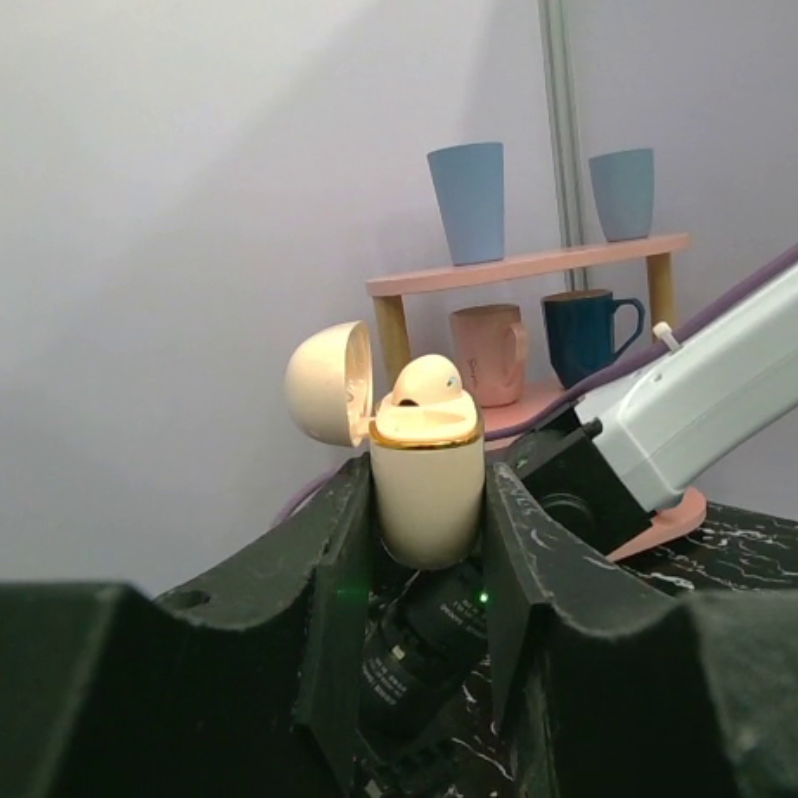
distance camera to the charging case near column 423, row 435: 12 cm
camera depth of the earbud near column 430, row 378: 13 cm
